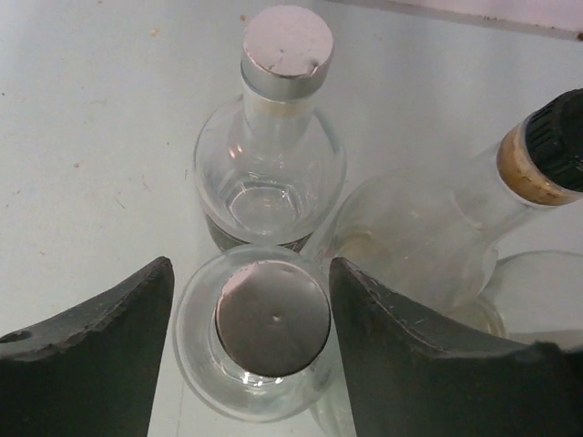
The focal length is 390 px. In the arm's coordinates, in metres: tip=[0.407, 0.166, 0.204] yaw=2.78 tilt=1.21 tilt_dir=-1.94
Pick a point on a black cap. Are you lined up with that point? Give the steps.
Black cap: pixel (581, 127)
Going straight down, the gripper lands at: (250, 314)
Gap right in the image ≈ 0.089 m
Gap up in the image ≈ 0.024 m
Image right, in the arm's axes = (cos(yaw), sin(yaw)) = (cos(2.78), sin(2.78)) = (-0.935, 0.354)
Image up, in the arm's axes = (-sin(yaw), cos(yaw)) = (-0.354, -0.935)
Move = gap right × image right + gap up × image up = 0.089 × (-0.935, 0.354) + 0.024 × (-0.354, -0.935) = (-0.092, 0.009) m
Target = tip + move = (0.407, 0.166) + (-0.092, 0.009) = (0.315, 0.175) m
Length of the move = √((-0.092)² + 0.009²) = 0.092 m
Lined up (within 0.02 m)? 0.092 ≥ 0.02, so no
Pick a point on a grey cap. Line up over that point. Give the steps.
Grey cap: pixel (271, 319)
Going straight down, the gripper lands at: (250, 314)
Gap right in the image ≈ 0.006 m
Gap up in the image ≈ -0.024 m
Image right, in the arm's axes = (cos(yaw), sin(yaw)) = (cos(2.78), sin(2.78)) = (-0.935, 0.354)
Image up, in the arm's axes = (-sin(yaw), cos(yaw)) = (-0.354, -0.935)
Move = gap right × image right + gap up × image up = 0.006 × (-0.935, 0.354) + (-0.024) × (-0.354, -0.935) = (0.003, 0.025) m
Target = tip + move = (0.407, 0.166) + (0.003, 0.025) = (0.410, 0.191) m
Length of the move = √(0.003² + 0.025²) = 0.025 m
Lined up before moving (within 0.02 m)? 0.025 ≥ 0.02, so no
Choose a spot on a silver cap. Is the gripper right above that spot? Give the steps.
Silver cap: pixel (286, 41)
Going straight down, the gripper lands at: (250, 314)
Gap right in the image ≈ 0.013 m
Gap up in the image ≈ 0.070 m
Image right, in the arm's axes = (cos(yaw), sin(yaw)) = (cos(2.78), sin(2.78)) = (-0.935, 0.354)
Image up, in the arm's axes = (-sin(yaw), cos(yaw)) = (-0.354, -0.935)
Move = gap right × image right + gap up × image up = 0.013 × (-0.935, 0.354) + 0.070 × (-0.354, -0.935) = (-0.037, -0.061) m
Target = tip + move = (0.407, 0.166) + (-0.037, -0.061) = (0.370, 0.105) m
Length of the move = √((-0.037)² + (-0.061)²) = 0.071 m
Lined up (within 0.02 m)? 0.071 ≥ 0.02, so no
